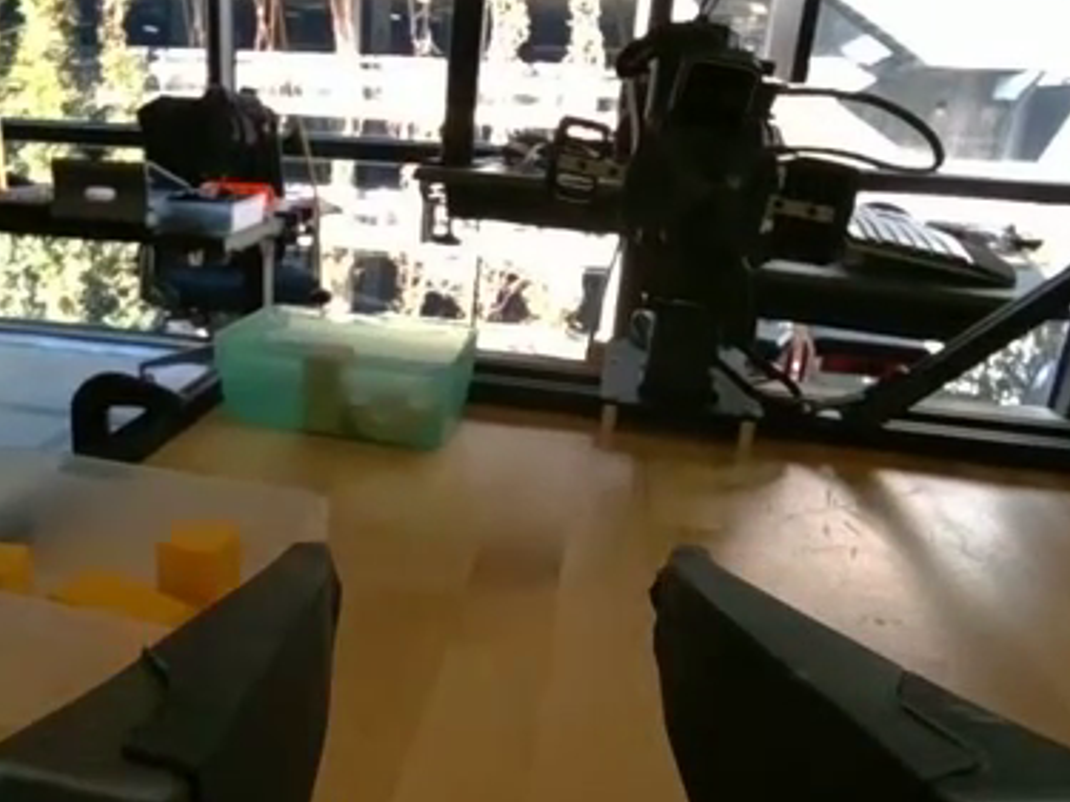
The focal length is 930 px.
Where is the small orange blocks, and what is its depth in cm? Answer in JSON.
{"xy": [201, 560], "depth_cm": 43.0}
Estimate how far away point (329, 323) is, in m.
0.77
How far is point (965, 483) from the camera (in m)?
0.69
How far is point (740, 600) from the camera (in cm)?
8.8
